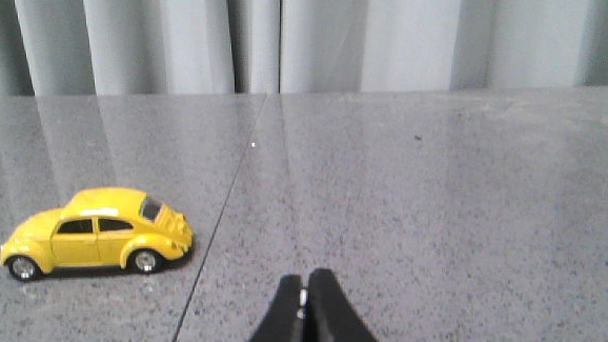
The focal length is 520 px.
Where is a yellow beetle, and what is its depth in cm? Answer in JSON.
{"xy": [108, 226], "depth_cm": 29.5}
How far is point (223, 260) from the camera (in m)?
0.314
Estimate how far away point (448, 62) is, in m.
0.682
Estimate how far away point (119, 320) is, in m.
0.264
